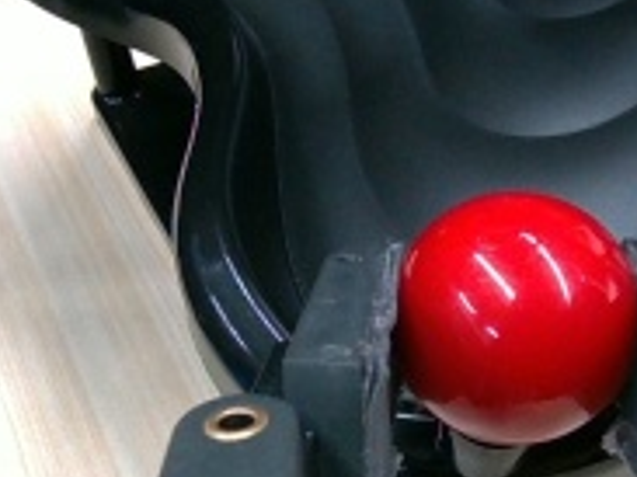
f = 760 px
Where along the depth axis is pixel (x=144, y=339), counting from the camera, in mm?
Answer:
265 mm
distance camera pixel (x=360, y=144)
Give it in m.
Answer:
0.176 m
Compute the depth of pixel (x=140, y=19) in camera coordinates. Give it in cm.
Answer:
18.5 cm
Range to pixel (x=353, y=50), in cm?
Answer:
18.9 cm
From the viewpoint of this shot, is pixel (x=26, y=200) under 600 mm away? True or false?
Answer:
True
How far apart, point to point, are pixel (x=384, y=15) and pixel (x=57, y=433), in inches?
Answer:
6.2 in
